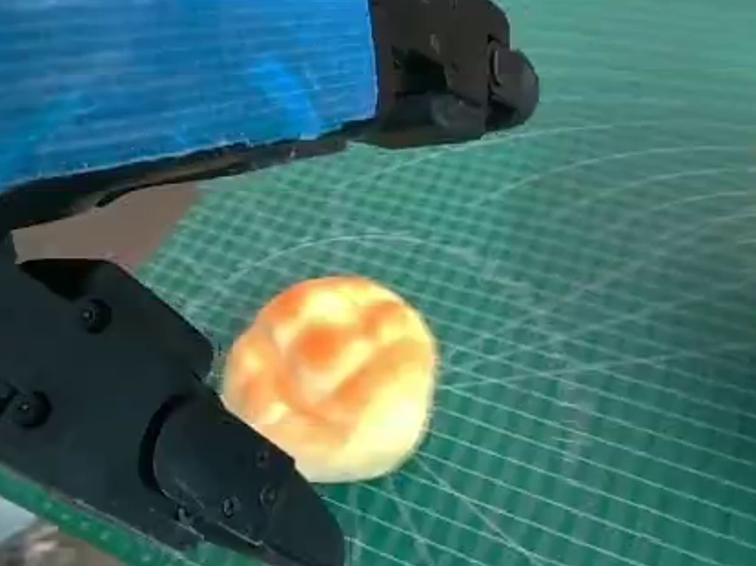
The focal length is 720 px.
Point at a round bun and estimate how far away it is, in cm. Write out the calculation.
Location: (332, 366)
Edge pixels: (263, 307), (418, 445)
Apparent span = sqrt((418 - 263)^2 + (445 - 307)^2) = 208 px
True span: about 7.4 cm
Depth = focal length * true span / apparent span = 720 * 7.4 / 208 = 25.6 cm
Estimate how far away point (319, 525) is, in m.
0.110
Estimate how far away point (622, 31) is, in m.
0.420
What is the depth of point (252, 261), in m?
0.334
